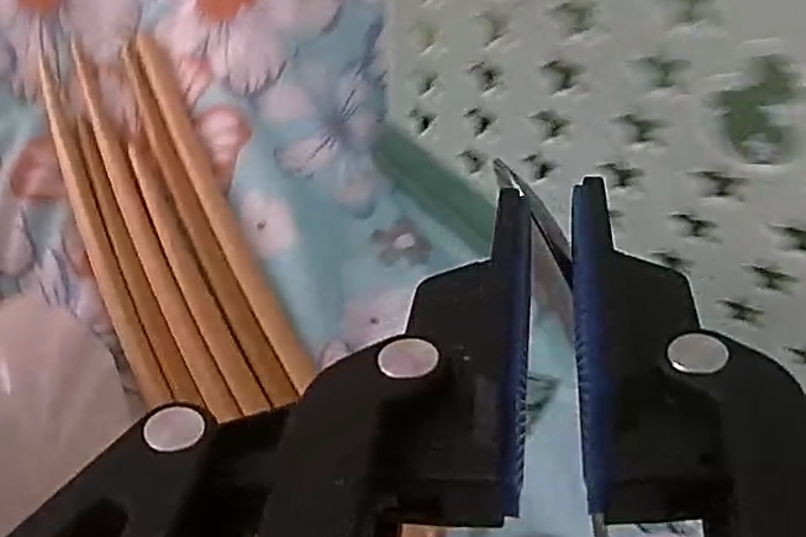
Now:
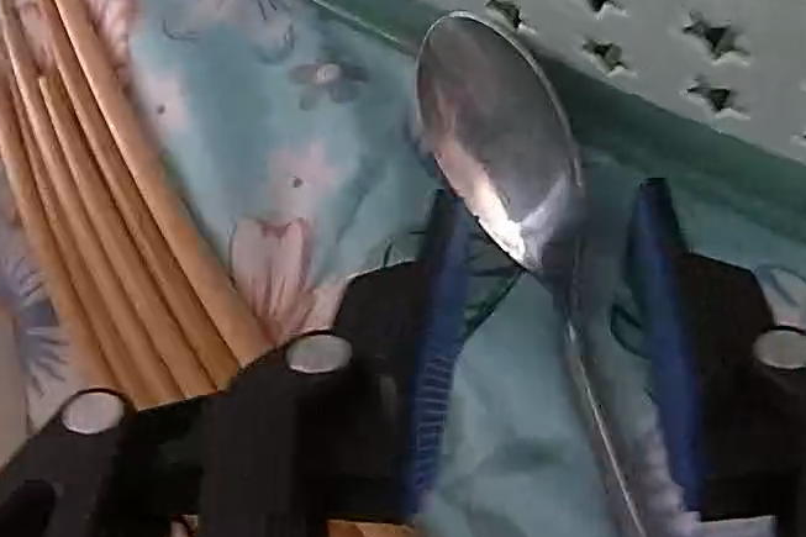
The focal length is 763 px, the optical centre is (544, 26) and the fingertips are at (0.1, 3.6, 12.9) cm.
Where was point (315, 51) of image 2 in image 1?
[392, 217]
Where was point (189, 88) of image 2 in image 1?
[292, 218]
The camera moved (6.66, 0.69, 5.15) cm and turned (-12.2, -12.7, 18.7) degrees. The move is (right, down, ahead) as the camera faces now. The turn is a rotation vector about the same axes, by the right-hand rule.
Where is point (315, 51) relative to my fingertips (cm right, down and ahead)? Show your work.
Match in image 1: (392, 217)
Lens distortion: small
Corrected for the turn = (392, 217) rotated by (12.2, 12.7, -18.7) degrees = (603, 61)
Disparity in x = 603 − 315 = 288 px
Pixels from centre = 603 − 544 = 59 px
Depth = (focal length × move right − pixels from centre × move ahead) / disparity = (763 × 6.66 − 59 × 5.15) / 288 = (5081.58 − 303.85) / 288 = 4777.73 / 288 = 16.6 cm
Right of the camera = (x − centre x) × depth / focal length = (315 − 544) × 16.6 / 763 = -5.0 cm
Down from the camera = (y − centre y) × depth / focal length = (51 − 26) × 16.6 / 763 = 0.5 cm
Offset = (right, down, depth) − fingertips = (-5.0, 0.5, 16.6) − (0.1, 3.6, 12.9) = (-5.1, -3.1, 3.7) cm
Between the fingers? no
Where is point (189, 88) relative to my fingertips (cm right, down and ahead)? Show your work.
Match in image 1: (292, 218)
Lens distortion: significant, but it mostly cancels in the depth
Corrected for the turn = (292, 218) rotated by (12.2, 12.7, -18.7) degrees = (516, 88)
Disparity in x = 516 − 189 = 327 px
Pixels from centre = 516 − 544 = -28 px
Depth = (focal length × move right − pixels from centre × move ahead) / disparity = (763 × 6.66 − (-28) × 5.15) / 327 = (5081.58 − (-144.2)) / 327 = 5225.78 / 327 = 16.0 cm
Right of the camera ≈ -8.1 cm
Down from the camera ≈ 1.4 cm
Offset = (right, down, depth) − fingertips = (-8.1, 1.4, 16.0) − (0.1, 3.6, 12.9) = (-8.2, -2.2, 3.1) cm
Between the fingers? no
